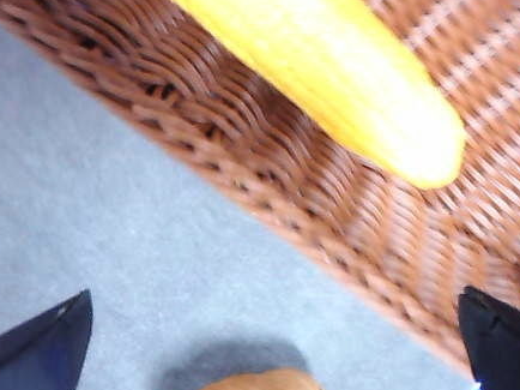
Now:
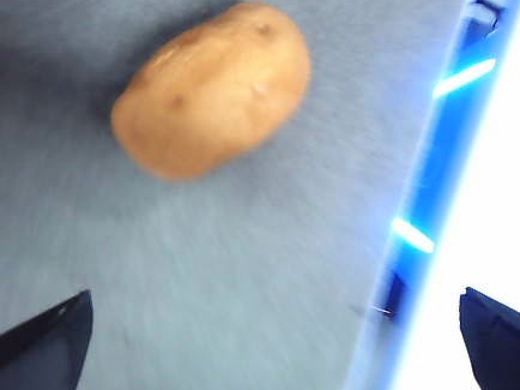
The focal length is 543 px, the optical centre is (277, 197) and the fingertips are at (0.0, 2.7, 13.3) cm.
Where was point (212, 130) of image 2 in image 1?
out of view
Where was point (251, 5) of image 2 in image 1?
[307, 385]
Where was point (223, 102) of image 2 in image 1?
out of view
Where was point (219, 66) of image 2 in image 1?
out of view
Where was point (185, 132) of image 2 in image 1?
out of view
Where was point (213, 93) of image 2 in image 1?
out of view
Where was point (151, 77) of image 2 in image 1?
out of view
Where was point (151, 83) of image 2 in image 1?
out of view
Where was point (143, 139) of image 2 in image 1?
out of view
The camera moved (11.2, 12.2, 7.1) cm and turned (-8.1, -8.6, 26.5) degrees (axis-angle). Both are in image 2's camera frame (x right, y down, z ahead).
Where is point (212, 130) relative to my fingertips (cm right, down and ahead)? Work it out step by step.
Match in image 1: out of view, so can't triangulate
Estimated depth ≈ 23.1 cm
Right of the camera = (x - centre x) · depth / focal length = (212 - 277) · 23.1 / 543 = -2.8 cm
Down from the camera = (y - centre y) · depth / focal length = (130 - 197) · 23.1 / 543 = -2.9 cm
Offset = (right, down, depth) - fingertips = (-2.8, -2.9, 23.1) - (0.0, 2.7, 13.3) = (-2.8, -5.6, 9.8) cm
Between the fingers? no
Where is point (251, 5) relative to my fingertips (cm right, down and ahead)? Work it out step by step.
Match in image 1: (307, 385)
Lens distortion: small
With the camera's turn undone = (307, 385) rotated by (8.1, 8.6, -26.5) degrees = (449, 258)
Disparity in y = 258 - 5 = 253 px
Pixels from centre = 258 - 197 = 61 px
Depth = (focal length · move down - pixels from centre · move ahead) / disparity = (543 · 12.2 - 61 · 7.1) / 253 = (6624.6 - 433.1) / 253 = 6191.5 / 253 = 24.5 cm
Right of the camera = (x - centre x) · depth / focal length = (251 - 277) · 24.5 / 543 = -1.2 cm
Down from the camera = (y - centre y) · depth / focal length = (5 - 197) · 24.5 / 543 = -8.7 cm
Offset = (right, down, depth) - fingertips = (-1.2, -8.7, 24.5) - (0.0, 2.7, 13.3) = (-1.2, -11.4, 11.2) cm
Between the fingers? no
